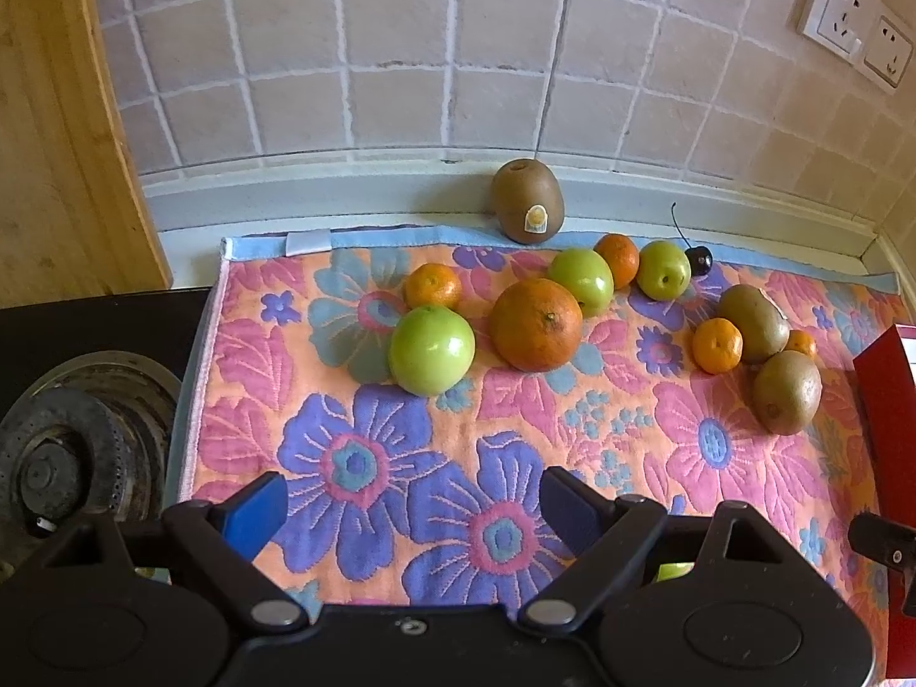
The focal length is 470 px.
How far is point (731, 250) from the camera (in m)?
0.374
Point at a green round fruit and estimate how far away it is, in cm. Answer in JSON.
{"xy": [664, 269], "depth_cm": 31.4}
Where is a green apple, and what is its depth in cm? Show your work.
Position in the image: (433, 340)
Edges: (409, 392), (450, 310)
Apparent size = √((450 - 409)² + (392 - 310)²) = 92 px
True size ≈ 5.3 cm
Depth = focal length · true size / apparent size = 470 · 5.3 / 92 = 27.1 cm
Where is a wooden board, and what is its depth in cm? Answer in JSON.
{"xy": [75, 210], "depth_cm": 26.9}
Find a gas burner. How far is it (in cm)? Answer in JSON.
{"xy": [82, 440], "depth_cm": 23.2}
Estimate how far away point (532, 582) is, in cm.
23.3
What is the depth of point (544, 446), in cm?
27.4
